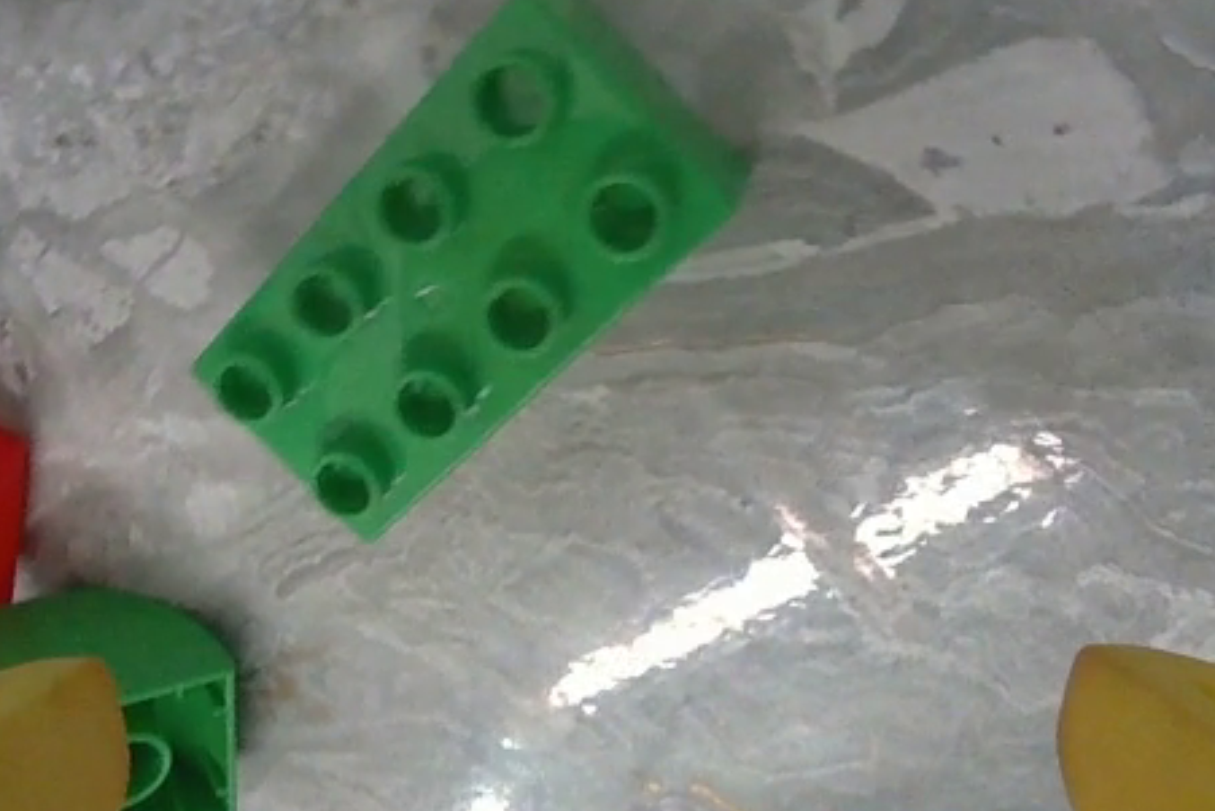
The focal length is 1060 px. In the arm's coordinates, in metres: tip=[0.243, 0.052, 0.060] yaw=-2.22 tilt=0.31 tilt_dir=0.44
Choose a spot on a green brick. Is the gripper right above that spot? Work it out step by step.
Green brick: pixel (472, 254)
Spot straight below the gripper: (691, 471)
Gap right in the image ≈ -0.021 m
Gap up in the image ≈ 0.033 m
Image right, in the arm's axes = (cos(yaw), sin(yaw)) = (cos(-2.22), sin(-2.22)) = (-0.605, -0.797)
Image up, in the arm's axes = (-sin(yaw), cos(yaw)) = (0.797, -0.605)
Move = gap right · image right + gap up · image up = -0.021 · (-0.605, -0.797) + 0.033 · (0.797, -0.605) = (0.039, -0.003) m
New position = tip + move = (0.243, 0.052) + (0.039, -0.003) = (0.282, 0.049) m
Length of the move = √(0.039² + (-0.003)²) = 0.039 m
Lined up (within 0.02 m)? 0.039 ≥ 0.02, so no
